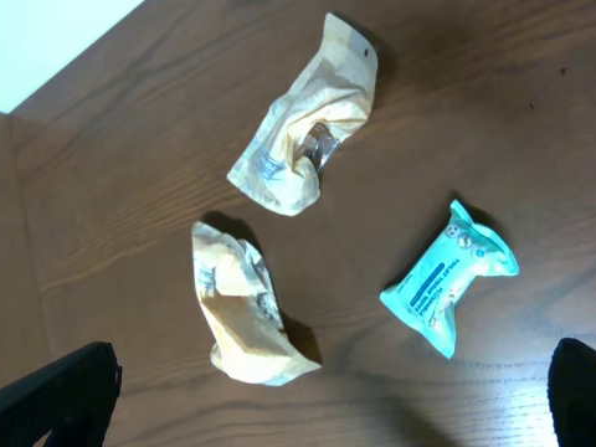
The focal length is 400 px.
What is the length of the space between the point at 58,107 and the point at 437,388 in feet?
2.35

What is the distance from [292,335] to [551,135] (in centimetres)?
33.4

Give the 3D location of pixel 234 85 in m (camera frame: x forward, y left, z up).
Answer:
(0.521, 0.082, 0.178)

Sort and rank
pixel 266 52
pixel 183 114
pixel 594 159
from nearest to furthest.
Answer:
pixel 594 159
pixel 266 52
pixel 183 114

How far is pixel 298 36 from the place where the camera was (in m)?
0.48

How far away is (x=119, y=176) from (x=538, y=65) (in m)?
0.56

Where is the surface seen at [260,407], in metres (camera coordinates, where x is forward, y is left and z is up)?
(0.485, 0.045, -0.222)

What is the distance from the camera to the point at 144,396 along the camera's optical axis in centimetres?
57.4

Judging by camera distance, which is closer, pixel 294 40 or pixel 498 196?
pixel 498 196

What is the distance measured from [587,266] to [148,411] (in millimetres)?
563

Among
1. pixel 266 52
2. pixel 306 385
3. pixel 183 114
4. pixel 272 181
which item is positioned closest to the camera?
pixel 272 181

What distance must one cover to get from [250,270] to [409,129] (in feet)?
0.78

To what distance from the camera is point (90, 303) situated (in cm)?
63.5

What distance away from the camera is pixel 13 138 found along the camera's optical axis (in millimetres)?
753

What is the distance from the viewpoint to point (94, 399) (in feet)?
0.29

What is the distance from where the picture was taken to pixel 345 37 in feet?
1.39

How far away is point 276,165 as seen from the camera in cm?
42.7

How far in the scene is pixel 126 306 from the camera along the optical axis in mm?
598

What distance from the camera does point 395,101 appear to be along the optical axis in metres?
0.42

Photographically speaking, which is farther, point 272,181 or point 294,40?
point 294,40

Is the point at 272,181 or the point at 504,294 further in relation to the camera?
the point at 272,181

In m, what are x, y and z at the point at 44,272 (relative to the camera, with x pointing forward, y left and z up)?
(0.694, 0.433, -0.083)

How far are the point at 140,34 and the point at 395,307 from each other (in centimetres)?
53.7
